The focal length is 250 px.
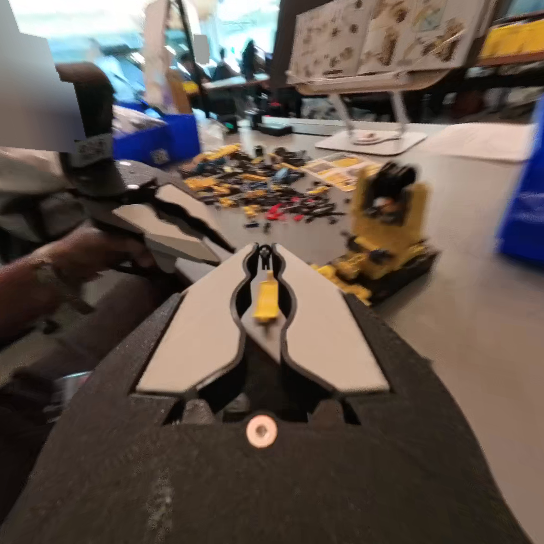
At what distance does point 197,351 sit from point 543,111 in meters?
0.580

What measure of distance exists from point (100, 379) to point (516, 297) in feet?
1.051

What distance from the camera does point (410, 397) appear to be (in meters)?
0.063

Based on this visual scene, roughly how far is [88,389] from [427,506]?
0.248ft

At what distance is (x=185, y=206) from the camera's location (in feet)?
0.807

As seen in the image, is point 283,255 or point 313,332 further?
point 283,255

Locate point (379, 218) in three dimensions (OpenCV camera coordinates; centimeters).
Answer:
(9.3, -4.7, 22.2)

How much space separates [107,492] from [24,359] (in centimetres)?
165.4

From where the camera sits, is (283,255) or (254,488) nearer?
(254,488)

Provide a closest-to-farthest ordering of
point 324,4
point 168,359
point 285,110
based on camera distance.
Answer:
point 168,359
point 324,4
point 285,110

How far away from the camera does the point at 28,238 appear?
1050 mm

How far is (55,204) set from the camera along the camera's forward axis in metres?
1.056

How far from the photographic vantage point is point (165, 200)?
0.245m

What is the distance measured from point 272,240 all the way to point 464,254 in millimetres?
232

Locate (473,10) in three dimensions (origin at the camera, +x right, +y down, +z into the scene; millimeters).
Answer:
(299, -391, 382)

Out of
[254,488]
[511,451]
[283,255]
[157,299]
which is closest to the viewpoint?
[254,488]

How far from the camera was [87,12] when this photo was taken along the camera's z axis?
4332 millimetres

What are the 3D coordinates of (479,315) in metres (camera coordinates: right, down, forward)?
(0.184, 0.038, 0.230)

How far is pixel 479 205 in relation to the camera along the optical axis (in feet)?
1.192

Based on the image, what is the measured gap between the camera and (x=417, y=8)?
16.41 inches

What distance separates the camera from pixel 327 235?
359mm

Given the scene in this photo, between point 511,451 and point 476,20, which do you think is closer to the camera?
point 511,451

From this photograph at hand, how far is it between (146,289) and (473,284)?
15.55 inches
